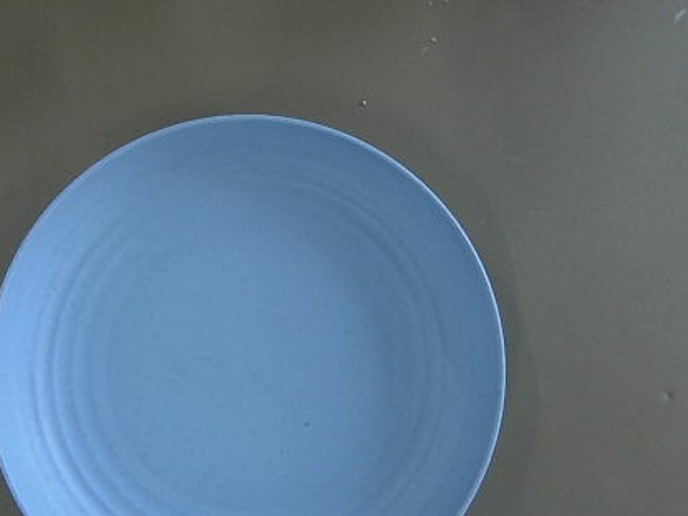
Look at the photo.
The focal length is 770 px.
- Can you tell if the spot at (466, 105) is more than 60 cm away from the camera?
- Nope.
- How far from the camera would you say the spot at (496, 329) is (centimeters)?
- 35.3 cm.
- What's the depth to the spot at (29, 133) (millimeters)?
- 361 mm.
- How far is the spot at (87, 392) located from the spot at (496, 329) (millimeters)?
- 187 mm.
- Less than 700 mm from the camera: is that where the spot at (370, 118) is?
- Yep.
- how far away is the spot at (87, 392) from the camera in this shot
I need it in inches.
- 13.5 in.
